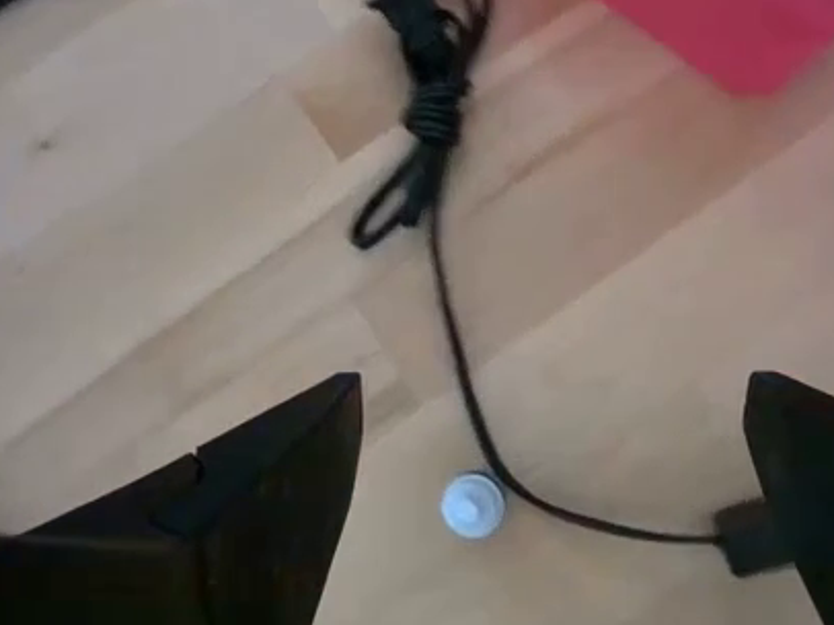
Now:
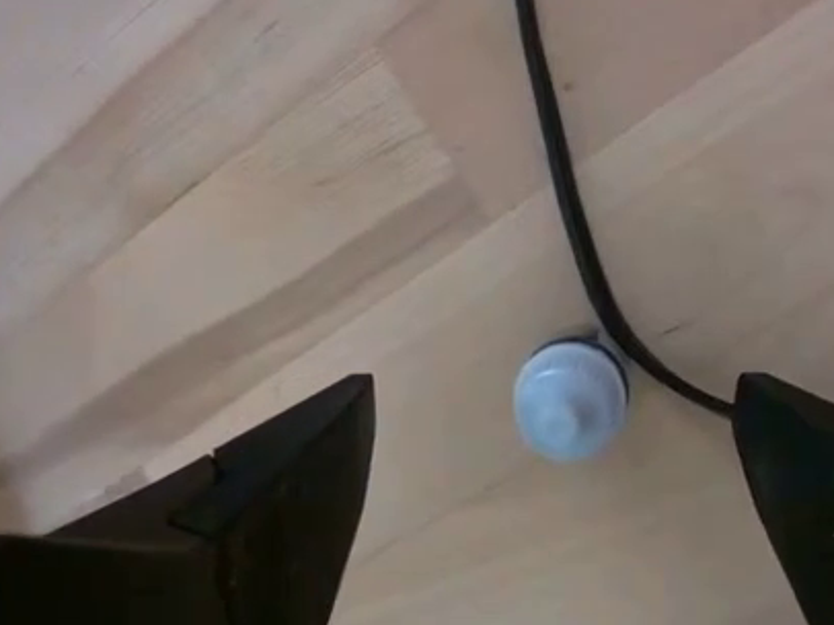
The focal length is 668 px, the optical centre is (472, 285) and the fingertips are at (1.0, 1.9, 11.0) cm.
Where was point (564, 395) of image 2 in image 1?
[470, 504]
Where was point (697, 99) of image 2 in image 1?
[538, 335]
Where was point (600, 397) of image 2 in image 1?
[491, 503]
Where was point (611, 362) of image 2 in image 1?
[495, 485]
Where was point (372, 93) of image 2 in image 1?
[348, 327]
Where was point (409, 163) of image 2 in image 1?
[371, 369]
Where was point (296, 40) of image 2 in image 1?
[300, 295]
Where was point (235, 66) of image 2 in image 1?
[257, 309]
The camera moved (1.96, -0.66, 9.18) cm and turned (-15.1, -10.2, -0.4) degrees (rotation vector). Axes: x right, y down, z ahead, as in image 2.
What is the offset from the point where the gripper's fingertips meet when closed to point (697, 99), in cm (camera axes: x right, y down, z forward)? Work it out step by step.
Match in image 1: (538, 335)
Lens distortion: small
With the camera's turn undone = (538, 335) rotated by (15.1, 10.2, 0.4) degrees = (665, 156)
Disparity in y = 156 - 99 = 57 px
Pixels from centre = 156 - 285 = -129 px
Depth = (focal length * move down - pixels from centre * move ahead) / disparity = (668 * (-0.66) - (-129) * 9.18) / 57 = (-440.88 - (-1184.22)) / 57 = 743.34 / 57 = 13.0 cm
Right of the camera = (x - centre x) * depth / focal length = (697 - 472) * 13.0 / 668 = 4.4 cm
Down from the camera = (y - centre y) * depth / focal length = (99 - 285) * 13.0 / 668 = -3.6 cm
From the fingertips = (right, down, depth) - fingertips = (4.4, -3.6, 13.0) - (1.0, 1.9, 11.0) = (3.4, -5.5, 2.0) cm
Between the fingers? no
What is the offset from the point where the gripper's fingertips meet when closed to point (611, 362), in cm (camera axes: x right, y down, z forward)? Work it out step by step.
Match in image 1: (495, 485)
Lens distortion: small
With the camera's turn undone = (495, 485) rotated by (15.1, 10.2, 0.4) degrees = (612, 306)
Disparity in y = 306 - 362 = -56 px
Pixels from centre = 306 - 285 = 21 px
Depth = (focal length * move down - pixels from centre * move ahead) / disparity = (668 * (-0.66) - 21 * 9.18) / (-56) = (-440.88 - 192.78) / (-56) = -633.66 / (-56) = 11.3 cm
Right of the camera = (x - centre x) * depth / focal length = (611 - 472) * 11.3 / 668 = 2.4 cm
Down from the camera = (y - centre y) * depth / focal length = (362 - 285) * 11.3 / 668 = 1.3 cm
From the fingertips = (right, down, depth) - fingertips = (2.4, 1.3, 11.3) - (1.0, 1.9, 11.0) = (1.4, -0.6, 0.3) cm
Between the fingers? maybe
